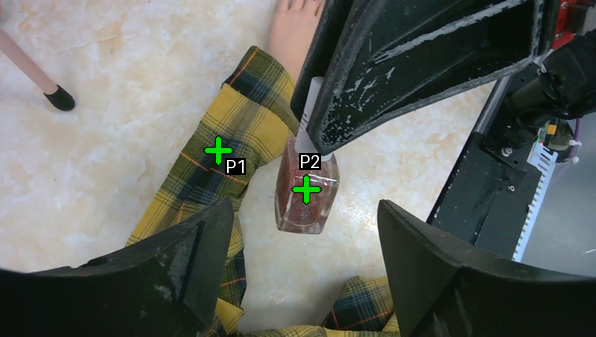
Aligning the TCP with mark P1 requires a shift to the left.
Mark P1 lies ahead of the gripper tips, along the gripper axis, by 5.3 in.
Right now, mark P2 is 1.2 in from the gripper tips.
